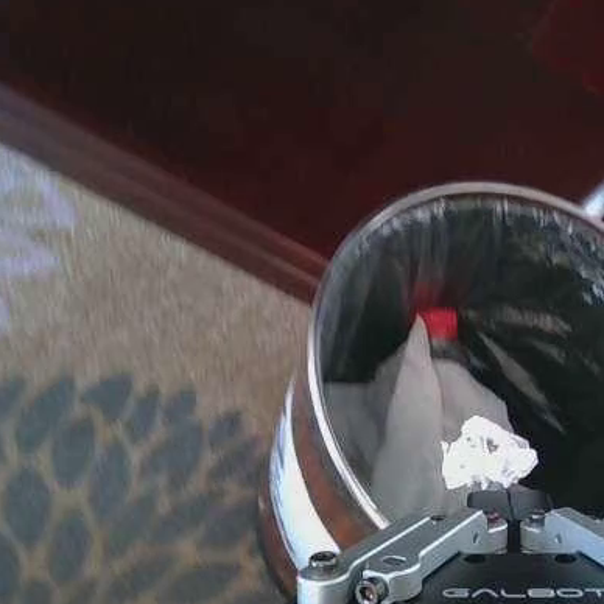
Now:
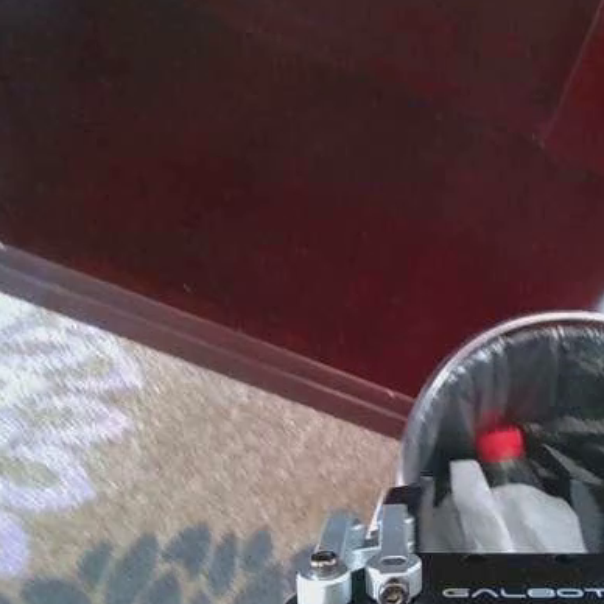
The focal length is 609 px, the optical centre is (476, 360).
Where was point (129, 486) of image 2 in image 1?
[51, 326]
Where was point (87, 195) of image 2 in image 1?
[25, 9]
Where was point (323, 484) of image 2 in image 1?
[255, 353]
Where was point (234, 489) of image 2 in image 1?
[162, 345]
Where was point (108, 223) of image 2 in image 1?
[47, 44]
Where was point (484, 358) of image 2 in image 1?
[423, 220]
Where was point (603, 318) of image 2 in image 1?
[551, 200]
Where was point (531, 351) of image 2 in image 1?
[473, 223]
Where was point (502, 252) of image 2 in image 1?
[469, 149]
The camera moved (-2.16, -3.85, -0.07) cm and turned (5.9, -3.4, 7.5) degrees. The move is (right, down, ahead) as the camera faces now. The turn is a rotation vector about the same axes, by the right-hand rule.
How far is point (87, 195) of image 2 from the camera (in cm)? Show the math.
Match in image 1: (25, 9)
Lens distortion: small
Without the rotation = (25, 9) rotated by (-5.9, 3.4, -7.5) degrees = (63, 153)
Disparity in y = 153 - 195 = -42 px
Pixels from centre = 153 - 360 = -207 px
Depth = (focal length * move down - pixels from centre * move ahead) / disparity = (609 * (-3.85) - (-207) * (-0.07)) / (-42) = (-2344.65 - 14.49) / (-42) = -2359.14 / (-42) = 56.2 cm
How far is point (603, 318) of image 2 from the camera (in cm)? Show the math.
Match in image 1: (551, 200)
Lens distortion: small
Without the rotation = (551, 200) rotated by (-5.9, 3.4, -7.5) degrees = (569, 254)
Disparity in y = 254 - 318 = -64 px
Pixels from centre = 254 - 360 = -106 px
Depth = (focal length * move down - pixels from centre * move ahead) / disparity = (609 * (-3.85) - (-106) * (-0.07)) / (-64) = (-2344.65 - 7.42) / (-64) = -2352.07 / (-64) = 36.8 cm
